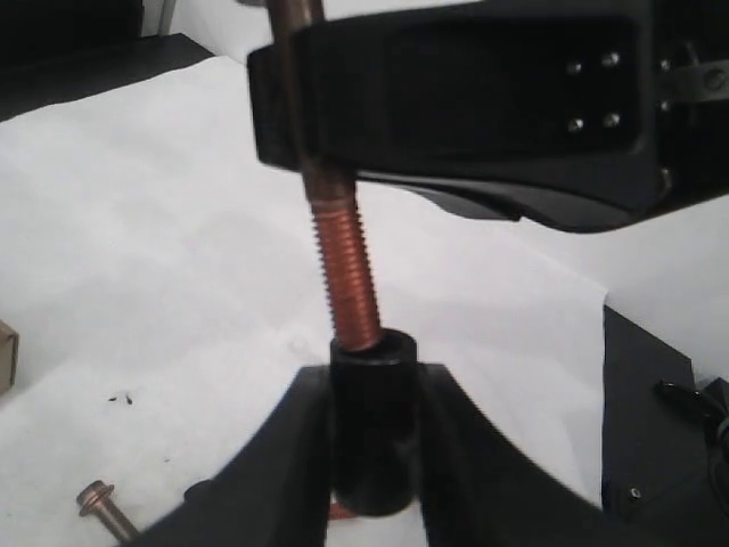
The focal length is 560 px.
1. The black sleeve seen at 373,369 — depth?
A: 64.2 cm B: 10.3 cm C: 19.0 cm D: 34.9 cm
B: 10.3 cm
2. Along the viewing direction, how far away is the point at 608,57?
A: 5.9 cm B: 10.3 cm
B: 10.3 cm
3. What's the 3D distance the black sleeve seen at 373,369 to the copper-coloured bolt seen at 344,275?
1.8 cm
4. Farther one, the point at 13,407 or the point at 493,119?
A: the point at 13,407 B: the point at 493,119
A: the point at 13,407
5. How much farther than the copper-coloured bolt seen at 344,275 is the point at 276,234 from the camera?
A: 42.6 cm B: 132.6 cm C: 75.2 cm
A: 42.6 cm
